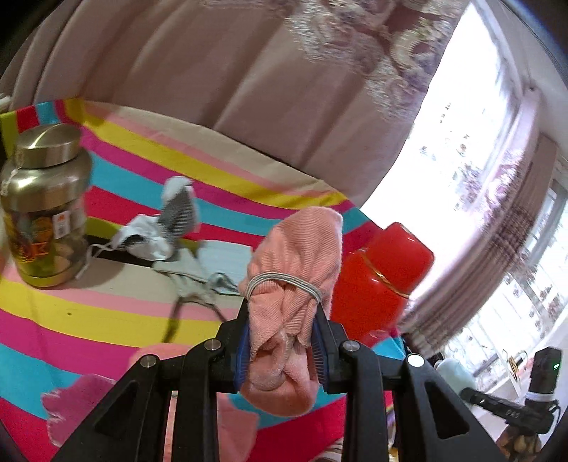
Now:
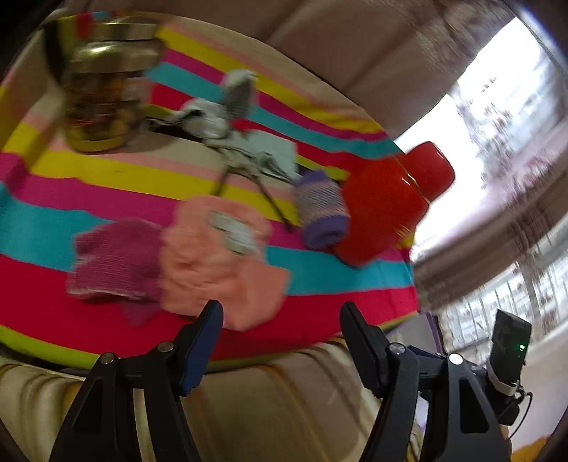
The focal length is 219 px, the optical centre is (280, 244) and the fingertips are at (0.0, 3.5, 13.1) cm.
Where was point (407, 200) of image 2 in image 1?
[381, 300]
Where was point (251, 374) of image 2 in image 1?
out of view
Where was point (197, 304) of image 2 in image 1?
out of view
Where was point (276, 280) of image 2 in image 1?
[247, 427]
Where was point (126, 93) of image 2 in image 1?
[57, 231]
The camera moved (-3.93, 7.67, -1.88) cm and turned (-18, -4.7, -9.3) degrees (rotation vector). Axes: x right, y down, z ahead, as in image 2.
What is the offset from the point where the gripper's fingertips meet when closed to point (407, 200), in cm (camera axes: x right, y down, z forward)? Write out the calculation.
Same point in image 1: (381, 300)
Lens distortion: too large to triangulate
Depth ≈ 25.5 cm
Right of the camera ≈ 16.9 cm
Down from the camera ≈ -5.9 cm
Offset = (right, down, depth) − fingertips = (16.9, -5.9, 25.5) − (0.0, 3.5, 13.1) = (16.9, -9.4, 12.4) cm
Between the fingers? no
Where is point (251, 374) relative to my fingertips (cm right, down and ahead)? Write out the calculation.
Same point in image 1: out of view, so can't triangulate
Depth ≈ 14.7 cm
Right of the camera ≈ -2.2 cm
Down from the camera ≈ 10.1 cm
Offset = (right, down, depth) − fingertips = (-2.2, 10.1, 14.7) − (0.0, 3.5, 13.1) = (-2.2, 6.6, 1.6) cm
Between the fingers? no
